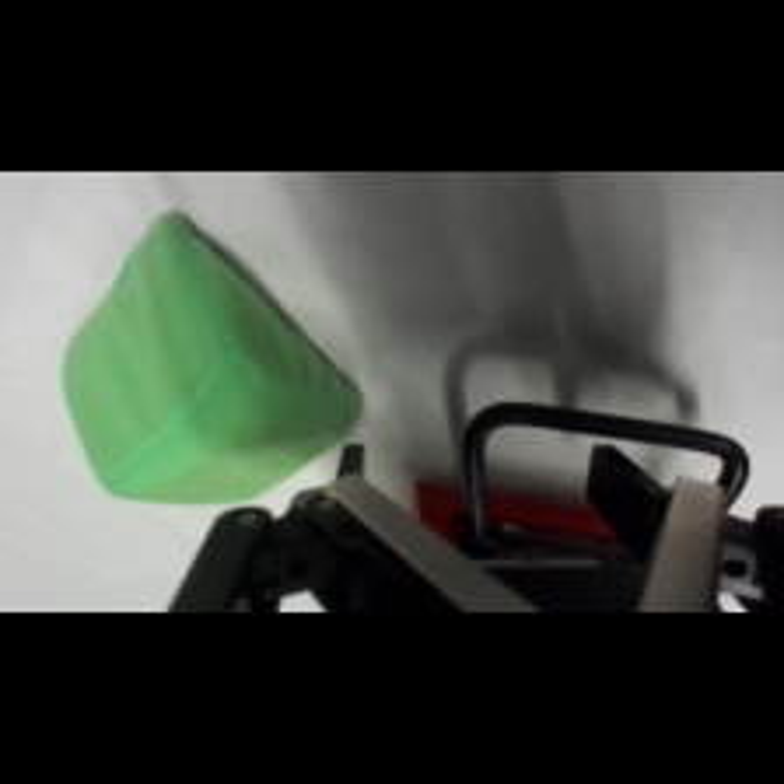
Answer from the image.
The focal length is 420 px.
> depth of the black loop handle
(in cm) No need to be exact. Return JSON.
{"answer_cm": 14}
> Is the breadth of the green block smaller than 6 centimetres? Return JSON.
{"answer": false}
> I need the actual distance from the green block at (187, 386) to the black loop handle at (736, 470), not the on-screen one. (in cm) No need to be exact. Return JSON.
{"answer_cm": 18}
